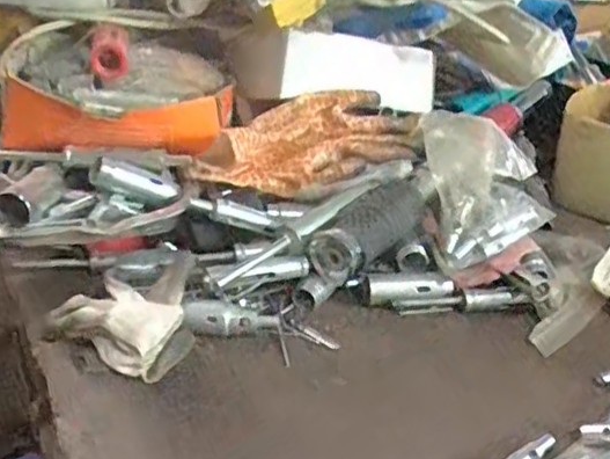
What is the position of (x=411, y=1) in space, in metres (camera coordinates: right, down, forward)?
(0.097, -0.206, 0.622)

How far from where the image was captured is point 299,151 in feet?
2.016

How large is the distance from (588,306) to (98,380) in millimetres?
379

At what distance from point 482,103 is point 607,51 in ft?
1.680

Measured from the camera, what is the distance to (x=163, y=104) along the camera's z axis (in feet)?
1.857

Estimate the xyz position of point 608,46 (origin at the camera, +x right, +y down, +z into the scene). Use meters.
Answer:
(0.488, -0.293, 1.093)

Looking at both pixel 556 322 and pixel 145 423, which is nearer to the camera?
pixel 145 423

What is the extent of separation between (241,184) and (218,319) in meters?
0.140

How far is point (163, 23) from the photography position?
0.638m

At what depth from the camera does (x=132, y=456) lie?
1.323 ft

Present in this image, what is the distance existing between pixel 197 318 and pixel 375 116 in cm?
26.2

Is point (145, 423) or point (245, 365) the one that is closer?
point (145, 423)

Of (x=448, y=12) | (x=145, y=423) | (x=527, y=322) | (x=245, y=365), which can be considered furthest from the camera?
(x=448, y=12)

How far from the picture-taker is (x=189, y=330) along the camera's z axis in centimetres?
46.4

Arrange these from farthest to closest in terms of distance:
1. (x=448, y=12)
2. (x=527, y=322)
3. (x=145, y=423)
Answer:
(x=448, y=12)
(x=527, y=322)
(x=145, y=423)

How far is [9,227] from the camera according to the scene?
19.35 inches

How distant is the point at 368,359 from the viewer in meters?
0.492

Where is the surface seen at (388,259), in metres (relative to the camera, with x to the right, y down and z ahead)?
(0.067, 0.024, 0.553)

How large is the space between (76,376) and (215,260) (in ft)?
0.445

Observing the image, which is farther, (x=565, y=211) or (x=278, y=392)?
(x=565, y=211)

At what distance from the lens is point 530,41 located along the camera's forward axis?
67.1 centimetres

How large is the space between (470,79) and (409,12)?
0.146m

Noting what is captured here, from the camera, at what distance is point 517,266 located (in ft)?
1.806
